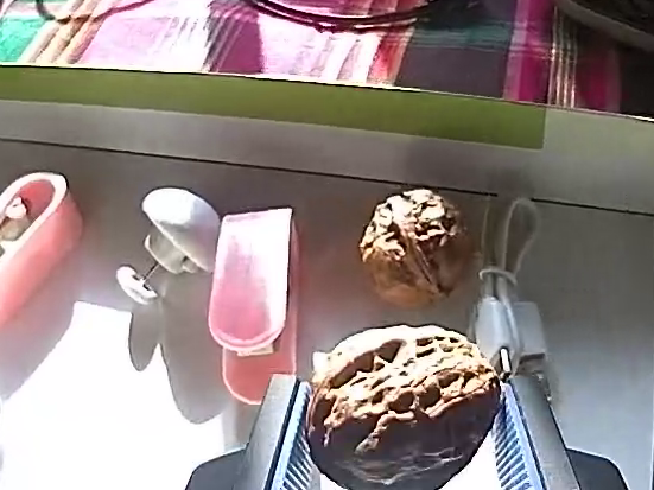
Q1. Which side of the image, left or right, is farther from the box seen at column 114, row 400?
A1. Right.

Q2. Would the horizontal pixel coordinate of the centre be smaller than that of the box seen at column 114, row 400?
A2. No.

